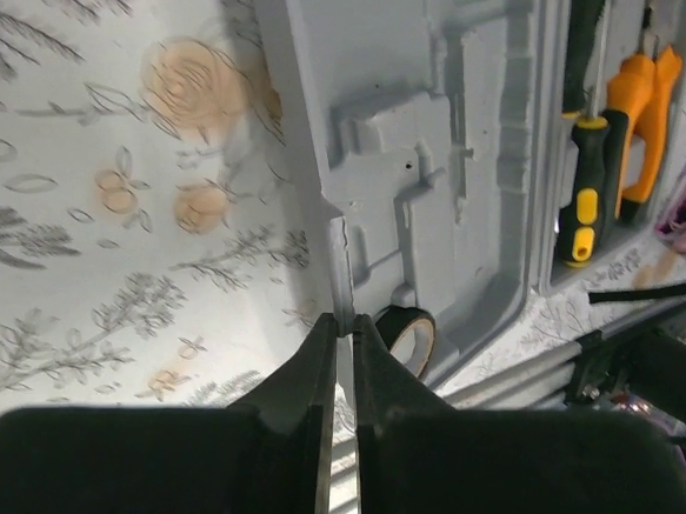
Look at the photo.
Input: How much distance separates the camera from the desk at (x=93, y=214) in centimetres?
Output: 14.2 cm
Input: How far is the surface at (x=457, y=508) from me, looking through this camera in centimetres?
Output: 3.0 cm
Input: distance from camera to the surface at (x=614, y=198) in centimetres?
Output: 25.2 cm
Input: how far is it the surface at (x=284, y=126) to the desk at (x=93, y=214)
[centimetres]
Output: 6.5 cm
